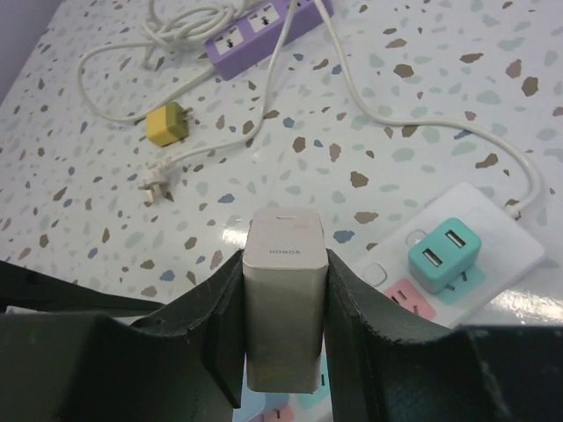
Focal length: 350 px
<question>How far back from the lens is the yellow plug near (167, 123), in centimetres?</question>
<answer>40.7 cm</answer>
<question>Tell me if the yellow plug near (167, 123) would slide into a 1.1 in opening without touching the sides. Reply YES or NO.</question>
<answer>NO</answer>
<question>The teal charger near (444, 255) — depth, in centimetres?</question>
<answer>20.9 cm</answer>
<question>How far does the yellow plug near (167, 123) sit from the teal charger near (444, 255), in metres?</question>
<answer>0.337 m</answer>
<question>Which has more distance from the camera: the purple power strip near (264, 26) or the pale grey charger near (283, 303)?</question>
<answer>The purple power strip</answer>
